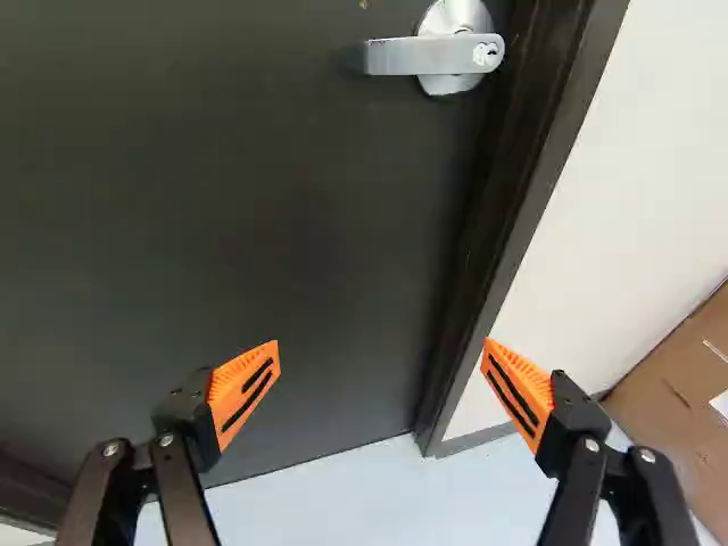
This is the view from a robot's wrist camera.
A straight line from the wall at 603,240 to the point at 496,206 would be 206mm long.
The depth of the wall at 603,240 is 411mm.
The depth of the point at 603,283 is 492mm.
The range offset of the point at 267,496 beyond the point at 524,327 is 216mm.
Of the point at 612,157 and the point at 497,350, the one sitting further away is the point at 612,157.
The camera sees the point at 496,206 at a depth of 349mm.
Straight-line distance, the point at 603,283 to the point at 209,327: 683mm.
From where the picture was taken, the point at 209,327 is about 423mm away.
